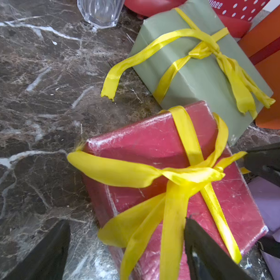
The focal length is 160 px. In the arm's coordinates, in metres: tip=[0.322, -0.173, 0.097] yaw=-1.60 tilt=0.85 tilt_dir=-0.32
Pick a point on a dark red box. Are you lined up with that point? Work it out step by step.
Dark red box: at (141, 145)
Spot straight below the gripper: (122, 225)
Gap right in the image ~ 0.016 m
Gap up in the image ~ 0.054 m
Image right, in the arm's axes = (cos(yaw), sin(yaw)) = (cos(-1.60), sin(-1.60)) = (-0.029, -1.000)
Image up, in the arm's axes = (-sin(yaw), cos(yaw)) = (1.000, -0.029)
Move = gap right * image right + gap up * image up = 0.016 * (-0.029, -1.000) + 0.054 * (1.000, -0.029) = (0.054, -0.018) m
Goal = tip + move = (0.322, -0.173) + (0.054, -0.018) = (0.376, -0.191) m
Distance to move = sqrt(0.054**2 + (-0.018)**2) = 0.057 m
Lined up (within 0.02 m)? 0.057 >= 0.02, so no
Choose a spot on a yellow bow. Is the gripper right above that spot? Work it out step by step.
Yellow bow: at (190, 176)
Spot straight below the gripper: (122, 225)
Gap right in the image ~ 0.044 m
Gap up in the image ~ 0.029 m
Image right, in the arm's axes = (cos(yaw), sin(yaw)) = (cos(-1.60), sin(-1.60)) = (-0.029, -1.000)
Image up, in the arm's axes = (-sin(yaw), cos(yaw)) = (1.000, -0.029)
Move = gap right * image right + gap up * image up = 0.044 * (-0.029, -1.000) + 0.029 * (1.000, -0.029) = (0.028, -0.045) m
Goal = tip + move = (0.322, -0.173) + (0.028, -0.045) = (0.350, -0.218) m
Distance to move = sqrt(0.028**2 + (-0.045)**2) = 0.053 m
Lined up (within 0.02 m)? 0.053 >= 0.02, so no
